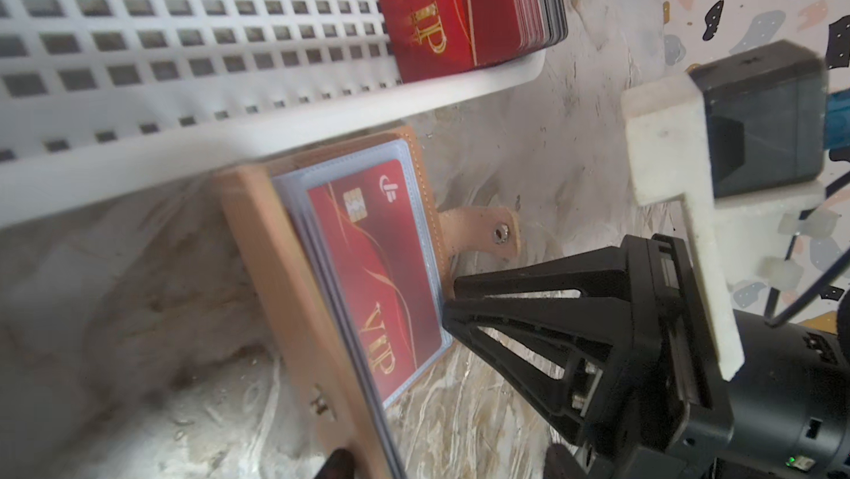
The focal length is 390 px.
Tell me how far the end effector's fingertips are from the white slotted plastic basket seen at <84, 8>.

I'd put it at 13.8 cm.

